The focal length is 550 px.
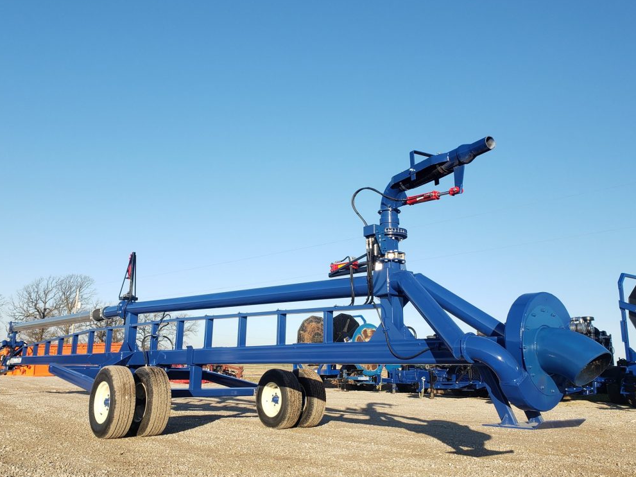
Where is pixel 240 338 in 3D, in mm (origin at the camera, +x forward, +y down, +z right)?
(8580, 1554, -1196)

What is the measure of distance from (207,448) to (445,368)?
547 inches

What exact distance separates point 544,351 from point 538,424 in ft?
2.27

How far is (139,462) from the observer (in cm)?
642

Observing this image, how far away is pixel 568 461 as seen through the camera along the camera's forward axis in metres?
7.03

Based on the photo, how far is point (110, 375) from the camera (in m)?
8.17

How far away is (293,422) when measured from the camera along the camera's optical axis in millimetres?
9405

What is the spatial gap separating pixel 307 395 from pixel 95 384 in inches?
137

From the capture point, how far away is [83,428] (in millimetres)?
9202

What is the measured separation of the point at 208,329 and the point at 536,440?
18.0 feet

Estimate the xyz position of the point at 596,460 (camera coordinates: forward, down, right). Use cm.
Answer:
(717, 282, 353)

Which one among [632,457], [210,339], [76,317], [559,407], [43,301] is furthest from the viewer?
[43,301]

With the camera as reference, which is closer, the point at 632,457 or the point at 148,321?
the point at 632,457

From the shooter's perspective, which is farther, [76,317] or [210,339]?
[76,317]

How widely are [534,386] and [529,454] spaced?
2.71m

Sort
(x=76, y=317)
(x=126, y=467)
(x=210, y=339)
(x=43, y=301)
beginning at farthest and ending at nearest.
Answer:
(x=43, y=301) > (x=76, y=317) > (x=210, y=339) > (x=126, y=467)

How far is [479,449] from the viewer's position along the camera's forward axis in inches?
310

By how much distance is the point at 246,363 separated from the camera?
8304mm

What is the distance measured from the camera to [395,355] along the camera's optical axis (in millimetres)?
6454

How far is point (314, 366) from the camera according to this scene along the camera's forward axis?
24.1m

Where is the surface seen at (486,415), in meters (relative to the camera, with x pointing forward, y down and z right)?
(13.21, 4.16, 3.95)

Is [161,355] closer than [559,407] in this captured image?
Yes

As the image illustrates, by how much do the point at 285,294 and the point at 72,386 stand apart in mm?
16105
